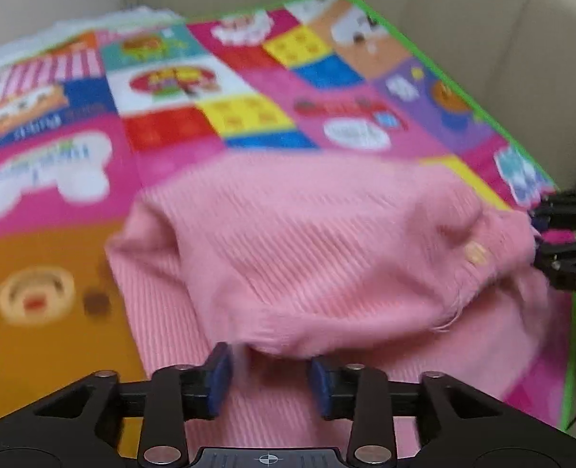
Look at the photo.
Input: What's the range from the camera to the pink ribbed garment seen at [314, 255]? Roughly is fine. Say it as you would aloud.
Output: Six inches
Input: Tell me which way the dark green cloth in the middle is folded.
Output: The cloth in the middle is pink, not dark green.
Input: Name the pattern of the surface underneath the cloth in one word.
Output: Patchwork
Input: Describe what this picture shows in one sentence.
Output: A pink cloth is partly folded over on a colorful patchwork surface, with black gripper fingers at the bottom and another dark gripper at the right edge.
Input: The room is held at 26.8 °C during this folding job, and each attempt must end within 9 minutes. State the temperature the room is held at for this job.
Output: 26.8 °C
